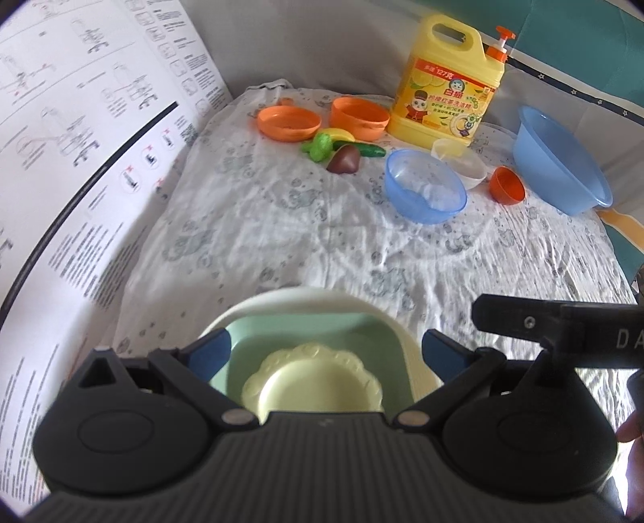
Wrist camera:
Pick the nearer of the cream round plate near (306, 299) and the scalloped yellow plate near (318, 382). Answer in a sentence.
Looking at the cream round plate near (306, 299) and the scalloped yellow plate near (318, 382), the camera sits closer to the scalloped yellow plate.
How far is the surface at (523, 142) located from the matt printed paper sheet near (81, 161)? I need it in cm. Answer in a sentence.
The surface at (523, 142) and the matt printed paper sheet near (81, 161) are 69.2 centimetres apart.
Would you say the matt printed paper sheet near (81, 161) or the surface at (314, 114) is farther from the camera? Answer in a sentence.
Seen from the camera, of the matt printed paper sheet near (81, 161) and the surface at (314, 114) the further one is the surface at (314, 114).
Of the two, the blue bowl near (425, 191) and the green square plate near (306, 330), which is closest to the camera? Answer in a sentence.
In the depth comparison of the blue bowl near (425, 191) and the green square plate near (306, 330), the closer one is the green square plate.
Relative to the surface at (153, 46), how far back does the surface at (523, 142) sit? I need it in cm. Answer in a sentence.
The surface at (523, 142) is more remote from the camera than the surface at (153, 46) by 12.3 centimetres.
